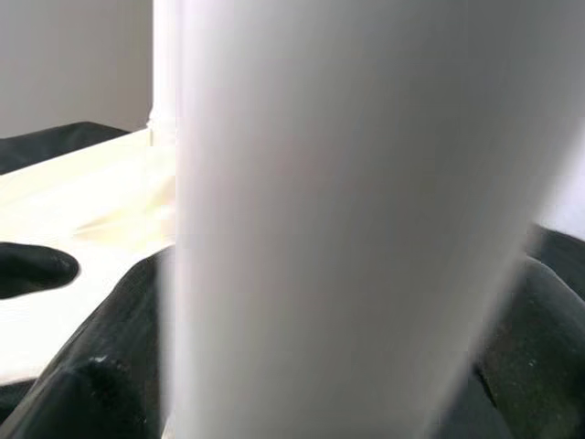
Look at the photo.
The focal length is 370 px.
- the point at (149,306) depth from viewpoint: 66 millimeters.
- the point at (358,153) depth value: 49 millimeters.
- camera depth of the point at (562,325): 60 millimeters.
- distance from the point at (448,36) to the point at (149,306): 62 millimeters.
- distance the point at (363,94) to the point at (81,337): 58 millimeters.
